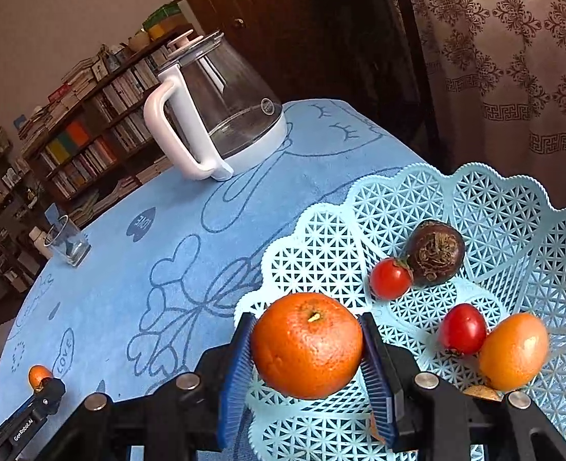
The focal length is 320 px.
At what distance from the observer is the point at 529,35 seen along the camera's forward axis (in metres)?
0.373

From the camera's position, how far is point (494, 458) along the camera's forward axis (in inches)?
1.93

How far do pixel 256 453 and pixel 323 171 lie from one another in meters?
0.281

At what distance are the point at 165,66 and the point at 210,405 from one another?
0.396m

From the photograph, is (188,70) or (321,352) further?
(188,70)

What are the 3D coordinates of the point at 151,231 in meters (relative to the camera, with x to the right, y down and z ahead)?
(-0.190, 0.001, 0.427)

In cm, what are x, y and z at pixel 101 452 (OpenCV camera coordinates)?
(-4.1, 4.7, 4.7)

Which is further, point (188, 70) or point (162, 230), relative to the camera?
point (162, 230)

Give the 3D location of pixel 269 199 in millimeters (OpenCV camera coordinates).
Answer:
(-14, -33, 341)

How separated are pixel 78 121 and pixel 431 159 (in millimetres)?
2189

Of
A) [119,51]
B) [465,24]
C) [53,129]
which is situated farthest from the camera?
[53,129]

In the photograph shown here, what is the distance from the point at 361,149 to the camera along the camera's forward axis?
0.335 metres

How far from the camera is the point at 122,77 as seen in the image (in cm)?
162.8

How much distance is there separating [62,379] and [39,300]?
27.9cm

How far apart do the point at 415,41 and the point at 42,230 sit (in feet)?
8.010

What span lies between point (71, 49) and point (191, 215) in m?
2.088

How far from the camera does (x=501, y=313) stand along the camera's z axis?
0.517 feet

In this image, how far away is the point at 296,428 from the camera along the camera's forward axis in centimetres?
13.5

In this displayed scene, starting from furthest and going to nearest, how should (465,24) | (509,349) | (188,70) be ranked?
(465,24)
(188,70)
(509,349)

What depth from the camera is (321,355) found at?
91 millimetres

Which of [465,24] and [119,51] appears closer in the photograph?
[465,24]

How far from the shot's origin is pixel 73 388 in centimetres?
27.6

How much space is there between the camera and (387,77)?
108.8cm
